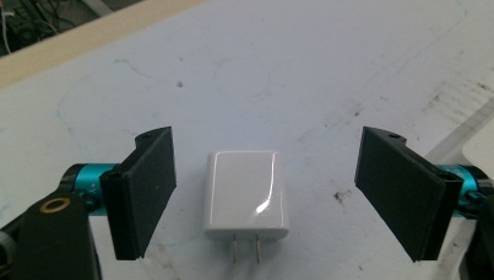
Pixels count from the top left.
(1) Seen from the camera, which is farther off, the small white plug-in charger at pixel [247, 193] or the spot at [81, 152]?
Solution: The spot at [81, 152].
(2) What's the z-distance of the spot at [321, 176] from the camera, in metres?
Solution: It's 0.187 metres away.
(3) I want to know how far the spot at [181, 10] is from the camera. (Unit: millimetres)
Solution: The depth is 290 millimetres.
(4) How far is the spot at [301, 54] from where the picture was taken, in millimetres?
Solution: Maybe 254 millimetres.
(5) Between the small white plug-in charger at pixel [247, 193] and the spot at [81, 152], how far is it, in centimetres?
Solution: Roughly 13.2 centimetres in a straight line.
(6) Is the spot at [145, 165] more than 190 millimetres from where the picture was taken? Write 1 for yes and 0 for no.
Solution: 0
